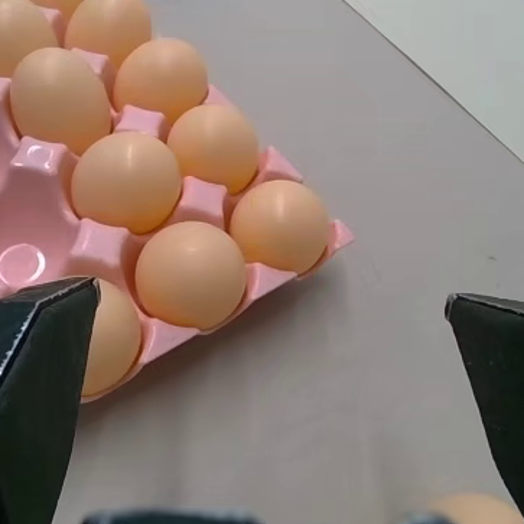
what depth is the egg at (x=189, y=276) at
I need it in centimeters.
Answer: 19.3
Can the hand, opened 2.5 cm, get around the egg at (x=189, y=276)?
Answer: No.
